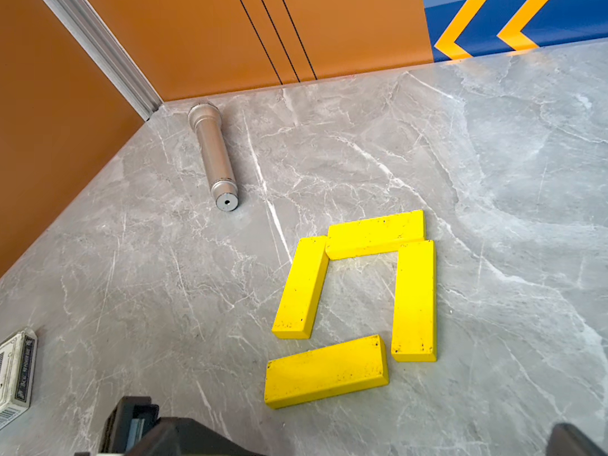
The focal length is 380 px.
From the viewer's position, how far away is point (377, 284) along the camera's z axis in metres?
0.313

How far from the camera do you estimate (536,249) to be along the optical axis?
0.864 ft

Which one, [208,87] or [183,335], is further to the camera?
[208,87]

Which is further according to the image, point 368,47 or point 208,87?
point 208,87

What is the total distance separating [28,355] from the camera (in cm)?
45.4

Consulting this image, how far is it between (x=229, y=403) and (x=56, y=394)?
0.665 feet

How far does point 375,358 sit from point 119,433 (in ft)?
0.493

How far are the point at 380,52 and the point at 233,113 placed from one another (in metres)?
0.251

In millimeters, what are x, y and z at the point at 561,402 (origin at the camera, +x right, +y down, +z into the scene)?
(152, 96, 201)

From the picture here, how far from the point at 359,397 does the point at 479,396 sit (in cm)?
8.2

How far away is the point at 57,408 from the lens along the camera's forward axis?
0.393 meters

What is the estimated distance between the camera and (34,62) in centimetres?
71.5

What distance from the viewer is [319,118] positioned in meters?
0.514

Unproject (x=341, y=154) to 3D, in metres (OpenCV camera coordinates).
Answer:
(0.047, -0.082, 0.446)

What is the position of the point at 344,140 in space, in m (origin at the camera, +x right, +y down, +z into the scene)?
(0.053, -0.101, 0.461)

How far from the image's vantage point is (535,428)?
0.199m

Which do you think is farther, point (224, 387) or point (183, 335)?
point (183, 335)

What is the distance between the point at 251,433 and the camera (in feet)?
0.939

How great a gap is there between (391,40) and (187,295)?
414 mm

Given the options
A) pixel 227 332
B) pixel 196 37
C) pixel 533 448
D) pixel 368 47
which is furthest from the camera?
pixel 196 37

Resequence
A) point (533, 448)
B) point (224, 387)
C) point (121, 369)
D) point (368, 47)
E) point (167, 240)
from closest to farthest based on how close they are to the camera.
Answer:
1. point (533, 448)
2. point (224, 387)
3. point (121, 369)
4. point (167, 240)
5. point (368, 47)

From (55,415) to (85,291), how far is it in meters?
0.144

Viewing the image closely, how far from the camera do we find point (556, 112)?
33.5cm
